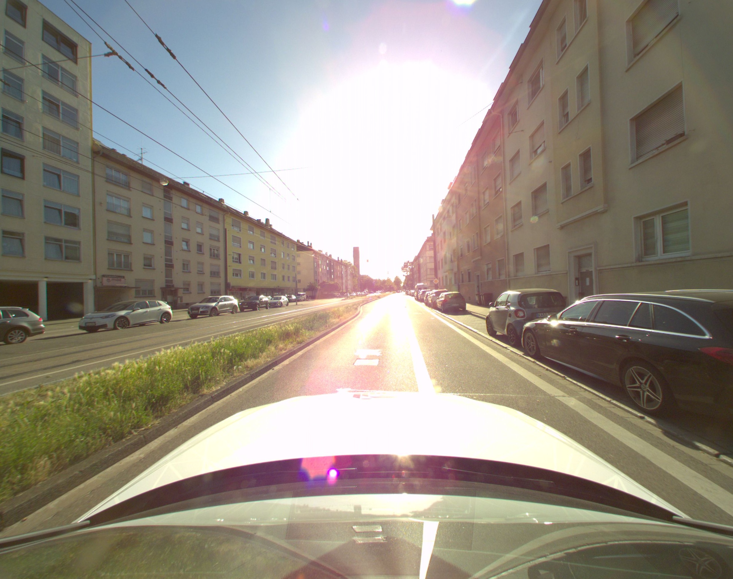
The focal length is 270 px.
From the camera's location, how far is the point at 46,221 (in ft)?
70.4

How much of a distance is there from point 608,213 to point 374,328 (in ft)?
31.1

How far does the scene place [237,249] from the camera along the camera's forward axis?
47.6 m

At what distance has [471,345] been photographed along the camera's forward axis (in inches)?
313

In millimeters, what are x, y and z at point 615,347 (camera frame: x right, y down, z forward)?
(3339, 802, 3756)

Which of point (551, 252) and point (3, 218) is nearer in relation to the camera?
point (551, 252)

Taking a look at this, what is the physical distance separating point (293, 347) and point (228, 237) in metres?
44.3

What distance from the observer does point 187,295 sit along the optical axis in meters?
35.7

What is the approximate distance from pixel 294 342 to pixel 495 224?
18.9m

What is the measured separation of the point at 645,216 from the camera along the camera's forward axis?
27.9 feet

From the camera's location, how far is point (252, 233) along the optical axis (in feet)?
172

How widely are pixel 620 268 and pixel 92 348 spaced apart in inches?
695

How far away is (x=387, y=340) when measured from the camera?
28.1 ft

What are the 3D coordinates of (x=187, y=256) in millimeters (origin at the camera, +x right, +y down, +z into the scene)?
(-24157, -4073, 35885)

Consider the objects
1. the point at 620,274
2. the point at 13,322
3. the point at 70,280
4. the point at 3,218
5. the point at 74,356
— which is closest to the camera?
the point at 74,356

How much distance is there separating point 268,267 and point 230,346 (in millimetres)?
56177

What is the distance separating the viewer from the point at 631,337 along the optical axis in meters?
3.60

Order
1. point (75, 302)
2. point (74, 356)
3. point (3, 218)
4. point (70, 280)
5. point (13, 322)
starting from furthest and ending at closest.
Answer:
point (75, 302), point (70, 280), point (3, 218), point (13, 322), point (74, 356)

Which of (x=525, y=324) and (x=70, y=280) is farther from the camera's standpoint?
(x=70, y=280)

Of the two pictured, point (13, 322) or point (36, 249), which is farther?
point (36, 249)

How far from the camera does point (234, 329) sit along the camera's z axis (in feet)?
40.7

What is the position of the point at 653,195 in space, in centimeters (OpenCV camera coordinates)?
(826, -266, 802)

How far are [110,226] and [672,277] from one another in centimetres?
3895
